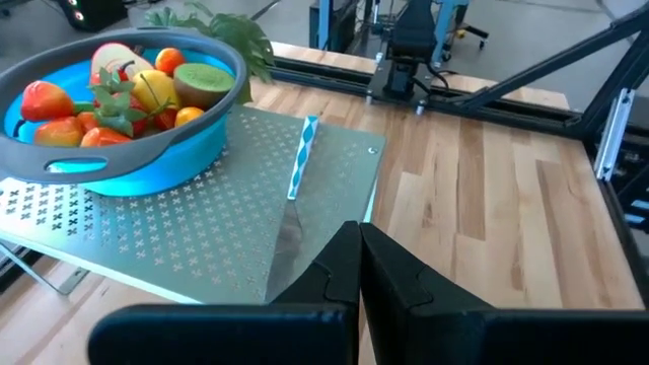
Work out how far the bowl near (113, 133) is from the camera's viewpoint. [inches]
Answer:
~9.3 in
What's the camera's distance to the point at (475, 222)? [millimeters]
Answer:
~471 mm
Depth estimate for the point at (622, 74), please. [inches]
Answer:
~20.7 in
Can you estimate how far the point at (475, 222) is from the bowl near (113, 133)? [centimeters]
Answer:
~44.6 cm
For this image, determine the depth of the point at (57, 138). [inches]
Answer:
~9.4 in
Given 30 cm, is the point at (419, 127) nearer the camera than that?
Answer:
nope
